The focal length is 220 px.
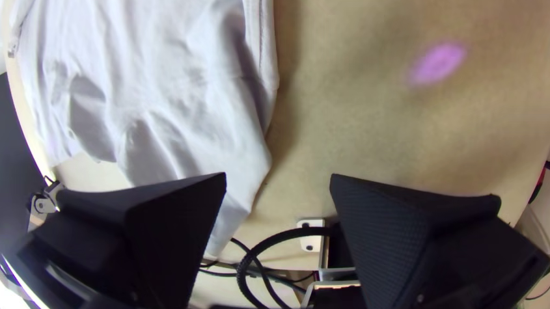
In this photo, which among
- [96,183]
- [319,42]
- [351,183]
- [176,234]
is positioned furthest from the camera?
[96,183]

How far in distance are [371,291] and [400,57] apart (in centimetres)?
12.8

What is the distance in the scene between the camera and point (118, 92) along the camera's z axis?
0.565 ft

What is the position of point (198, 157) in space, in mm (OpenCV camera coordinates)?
(-66, 3, 188)

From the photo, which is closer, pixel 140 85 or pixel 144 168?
pixel 140 85

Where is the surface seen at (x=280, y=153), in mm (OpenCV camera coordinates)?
(4, -1, 168)

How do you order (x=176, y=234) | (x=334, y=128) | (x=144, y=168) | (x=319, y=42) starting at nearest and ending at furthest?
(x=176, y=234), (x=319, y=42), (x=334, y=128), (x=144, y=168)

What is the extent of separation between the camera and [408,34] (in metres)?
0.103

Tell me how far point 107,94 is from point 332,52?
0.217 metres

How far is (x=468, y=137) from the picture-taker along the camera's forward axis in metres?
0.127

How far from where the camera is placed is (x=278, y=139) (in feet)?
0.533

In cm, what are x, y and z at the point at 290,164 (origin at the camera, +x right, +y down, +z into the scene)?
(1.2, 0.8, 17.2)

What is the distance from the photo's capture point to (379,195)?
0.232 feet

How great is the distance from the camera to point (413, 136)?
0.138 metres

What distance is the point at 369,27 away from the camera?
0.107 m

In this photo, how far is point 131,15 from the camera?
0.128m

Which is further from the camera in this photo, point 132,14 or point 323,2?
point 132,14

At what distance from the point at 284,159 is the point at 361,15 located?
4.54 inches

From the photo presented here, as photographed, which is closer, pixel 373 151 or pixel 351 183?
pixel 351 183

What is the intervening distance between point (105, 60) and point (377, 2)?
0.234 m

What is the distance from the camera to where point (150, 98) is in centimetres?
16.8

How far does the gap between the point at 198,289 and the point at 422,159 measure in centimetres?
49.5

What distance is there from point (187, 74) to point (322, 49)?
9.8 centimetres
